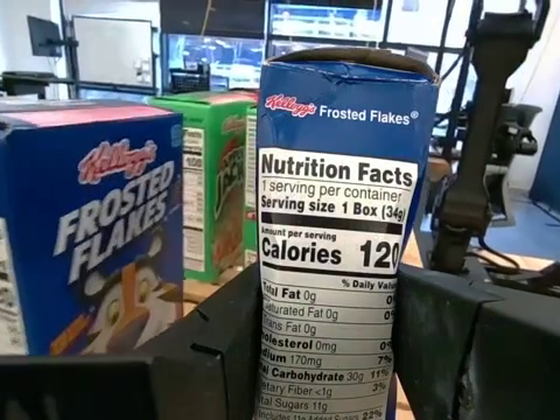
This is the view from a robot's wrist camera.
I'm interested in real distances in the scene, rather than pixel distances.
Input: Could you work out the distance between point column 112, row 200 and point column 89, row 316? Reply in plain English.
Output: In the real scene, point column 112, row 200 and point column 89, row 316 are separated by 1.3 in, point to point.
Input: What's the camera's distance to point column 411, row 313? Reply in plain English.
Output: Point column 411, row 313 sits 3.0 in from the camera.
Input: Judging by depth only, is point column 112, row 200 nearer to the viewer than point column 376, row 83?
Output: No
Input: How far back from the lens is point column 338, row 165? Reply in plain English.
Output: Measured from the camera, point column 338, row 165 is 3.0 in away.
Input: Does the gap between the lens and point column 89, row 316 exceed 3 in?
Output: Yes
